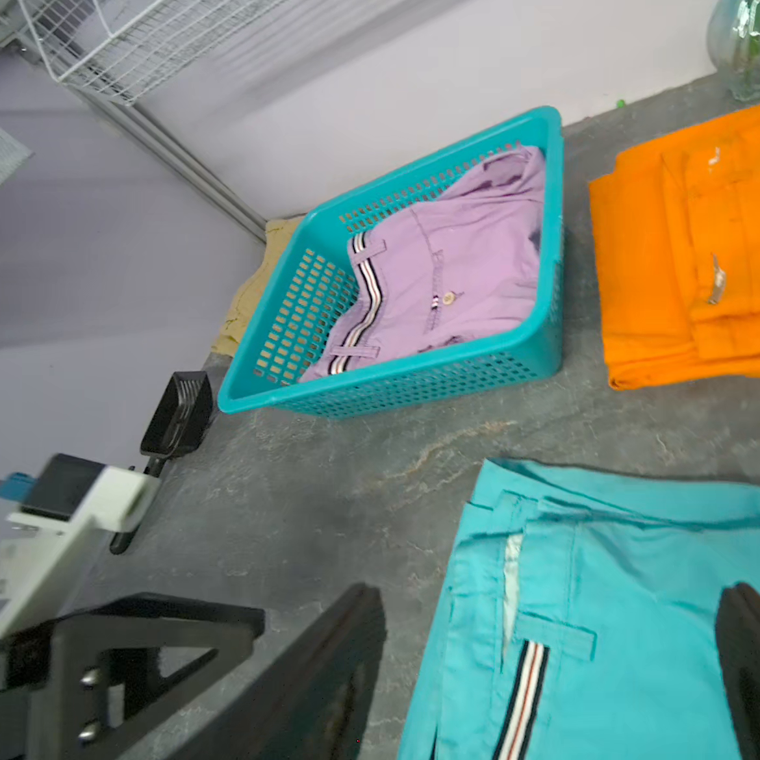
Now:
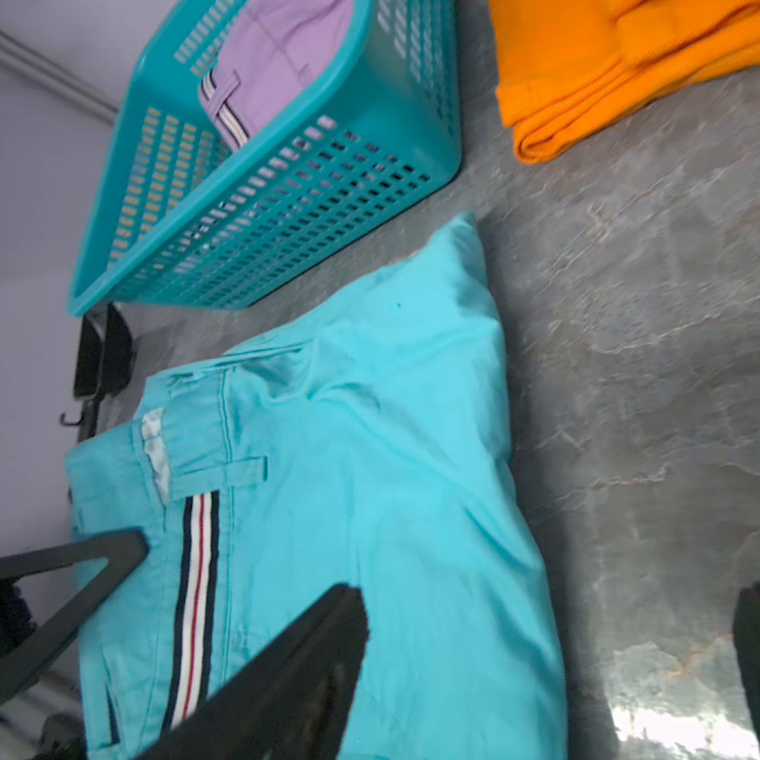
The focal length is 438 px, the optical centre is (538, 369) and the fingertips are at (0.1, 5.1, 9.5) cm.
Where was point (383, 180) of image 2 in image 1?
[504, 372]
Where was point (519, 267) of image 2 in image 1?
[600, 463]
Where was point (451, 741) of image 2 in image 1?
out of view
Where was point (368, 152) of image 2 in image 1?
[507, 360]
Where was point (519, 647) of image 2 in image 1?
out of view
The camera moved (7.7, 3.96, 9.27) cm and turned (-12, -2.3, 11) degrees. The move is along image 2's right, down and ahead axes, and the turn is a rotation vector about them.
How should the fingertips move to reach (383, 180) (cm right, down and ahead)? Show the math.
In image 1: (504, 372)
Lens distortion: small
With the camera's turn undone = (504, 372) rotated by (12, 2.3, -11) degrees = (513, 285)
Disparity in x = 513 - 383 = 130 px
Pixels from centre = 513 - 538 = -25 px
Depth = (focal length × move right - pixels from centre × move ahead) / disparity = (438 × 7.7 - (-25) × 9.27) / 130 = (3372.6 - (-231.75)) / 130 = 3604.35 / 130 = 27.7 cm
Right of the camera ≈ -9.9 cm
Down from the camera ≈ -11.1 cm
Offset = (right, down, depth) - fingertips = (-9.9, -11.1, 27.7) - (0.1, 5.1, 9.5) = (-10.0, -16.2, 18.2) cm
Between the fingers? no
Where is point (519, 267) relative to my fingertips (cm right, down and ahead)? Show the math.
In image 1: (600, 463)
Lens distortion: small
With the camera's turn undone = (600, 463) rotated by (12, 2.3, -11) degrees = (625, 356)
Disparity in x = 625 - 519 = 106 px
Pixels from centre = 625 - 538 = 87 px
Depth = (focal length × move right - pixels from centre × move ahead) / disparity = (438 × 7.7 - 87 × 9.27) / 106 = (3372.6 - 806.49) / 106 = 2566.11 / 106 = 24.2 cm
Right of the camera ≈ -1.0 cm
Down from the camera ≈ -5.2 cm
Offset = (right, down, depth) - fingertips = (-1.0, -5.2, 24.2) - (0.1, 5.1, 9.5) = (-1.1, -10.3, 14.7) cm
Between the fingers? no
